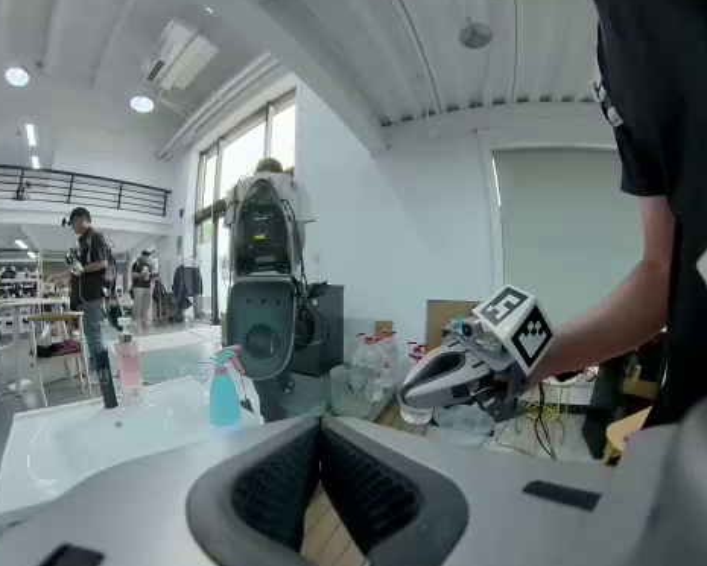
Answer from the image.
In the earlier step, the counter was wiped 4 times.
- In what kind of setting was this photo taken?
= A large indoor workspace
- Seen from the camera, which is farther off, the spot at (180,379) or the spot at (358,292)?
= spot at (358,292)
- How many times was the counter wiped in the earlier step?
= 4 times
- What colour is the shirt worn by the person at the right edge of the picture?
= The shirt is black.
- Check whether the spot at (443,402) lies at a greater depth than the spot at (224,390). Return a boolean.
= false
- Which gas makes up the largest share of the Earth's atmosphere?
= Nitrogen
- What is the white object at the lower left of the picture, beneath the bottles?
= It is a white sink basin.
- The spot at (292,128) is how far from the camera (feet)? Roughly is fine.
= 12
